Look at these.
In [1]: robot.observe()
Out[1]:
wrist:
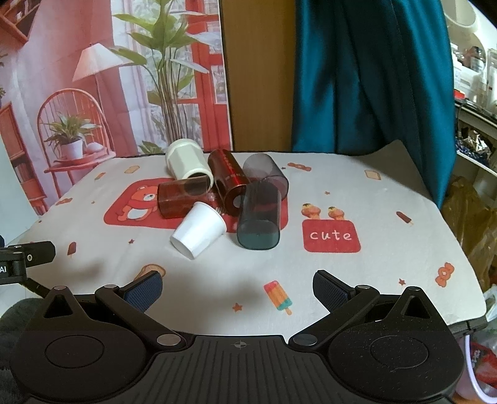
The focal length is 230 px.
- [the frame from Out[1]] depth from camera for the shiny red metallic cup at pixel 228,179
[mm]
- 409 mm.
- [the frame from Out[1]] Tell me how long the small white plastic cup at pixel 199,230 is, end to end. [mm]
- 81 mm.
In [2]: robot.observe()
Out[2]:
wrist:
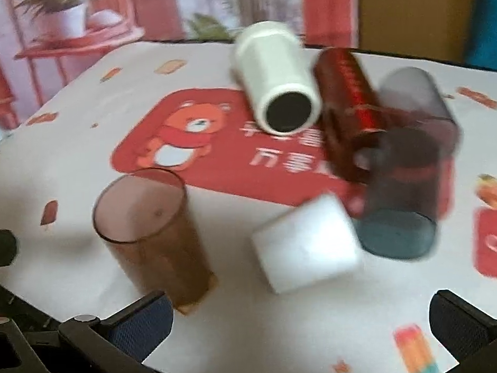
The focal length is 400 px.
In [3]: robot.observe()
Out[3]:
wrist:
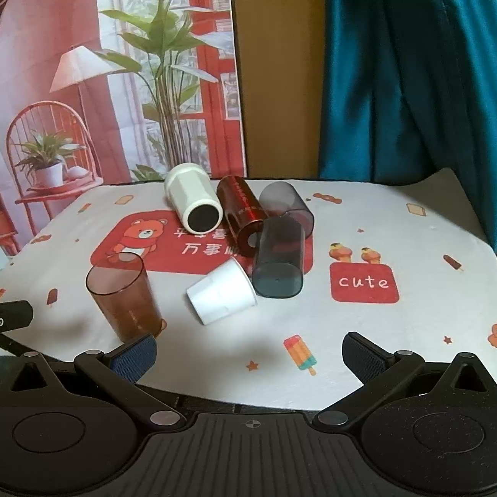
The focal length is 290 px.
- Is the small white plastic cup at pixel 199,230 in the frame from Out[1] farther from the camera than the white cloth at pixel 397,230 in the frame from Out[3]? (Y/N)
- N.
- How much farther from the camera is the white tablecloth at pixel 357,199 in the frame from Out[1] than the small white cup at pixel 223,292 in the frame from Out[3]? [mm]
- 117 mm.
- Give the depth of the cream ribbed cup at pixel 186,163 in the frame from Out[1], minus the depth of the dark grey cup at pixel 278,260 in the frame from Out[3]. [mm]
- 119 mm.
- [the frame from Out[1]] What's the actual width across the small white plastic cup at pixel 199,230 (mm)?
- 55 mm.
